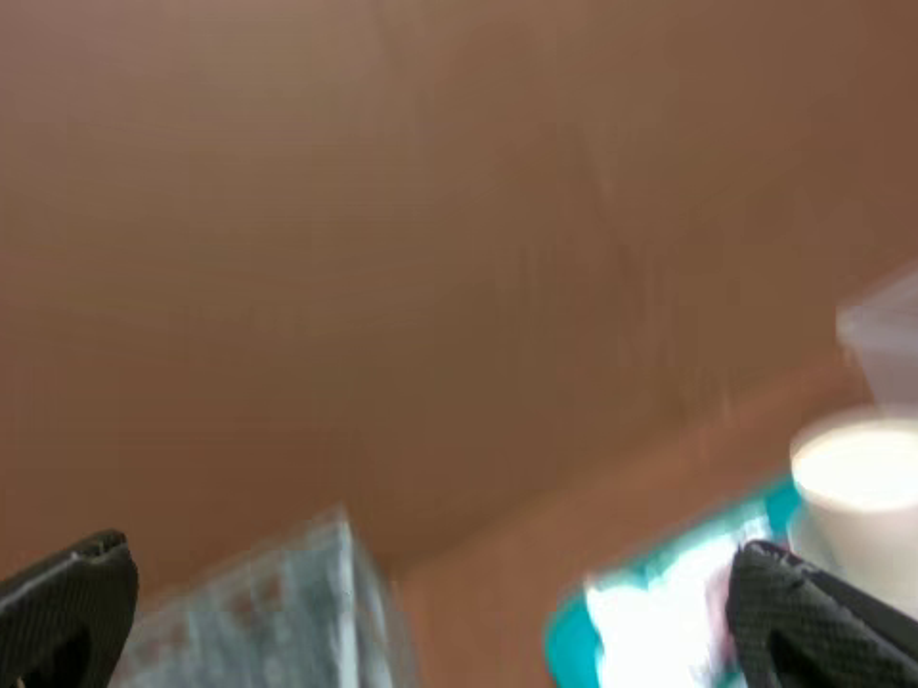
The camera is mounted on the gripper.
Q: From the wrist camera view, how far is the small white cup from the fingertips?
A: 33.5 centimeters, roughly.
